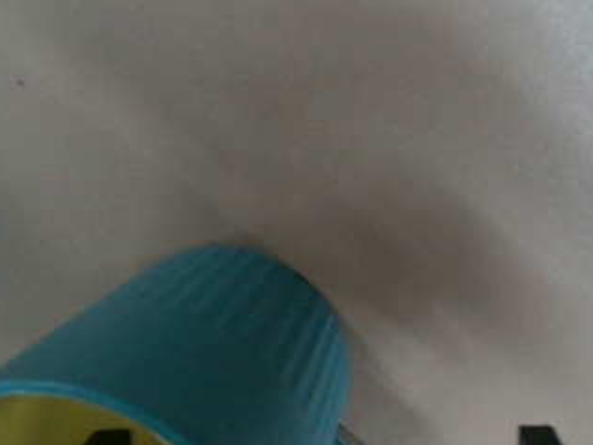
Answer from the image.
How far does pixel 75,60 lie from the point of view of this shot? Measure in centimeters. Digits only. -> 22.0
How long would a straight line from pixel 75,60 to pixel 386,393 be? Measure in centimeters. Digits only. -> 13.7
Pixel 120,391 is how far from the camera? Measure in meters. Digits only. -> 0.139
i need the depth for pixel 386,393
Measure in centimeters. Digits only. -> 22.4
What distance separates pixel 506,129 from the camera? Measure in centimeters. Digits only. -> 19.5
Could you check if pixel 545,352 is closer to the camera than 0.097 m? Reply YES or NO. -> NO.
